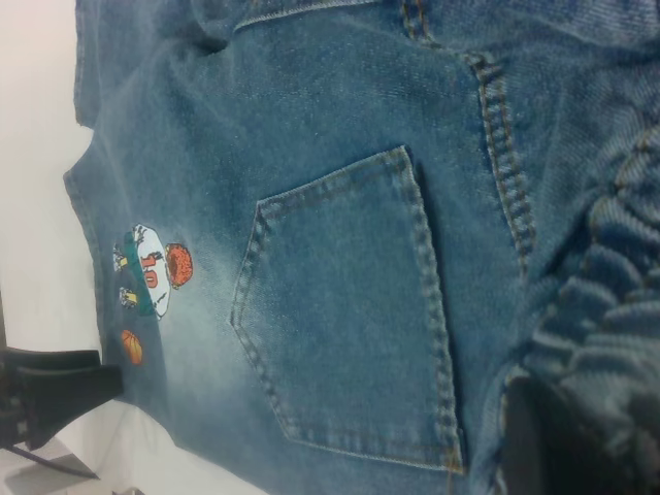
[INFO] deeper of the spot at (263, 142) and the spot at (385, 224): the spot at (263, 142)
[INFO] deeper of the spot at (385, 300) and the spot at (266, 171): the spot at (266, 171)
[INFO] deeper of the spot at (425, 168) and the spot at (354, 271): the spot at (354, 271)
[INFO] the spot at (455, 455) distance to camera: 21.6 cm
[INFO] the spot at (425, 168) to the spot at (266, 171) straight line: 9.0 cm
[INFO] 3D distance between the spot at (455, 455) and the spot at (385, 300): 5.9 cm
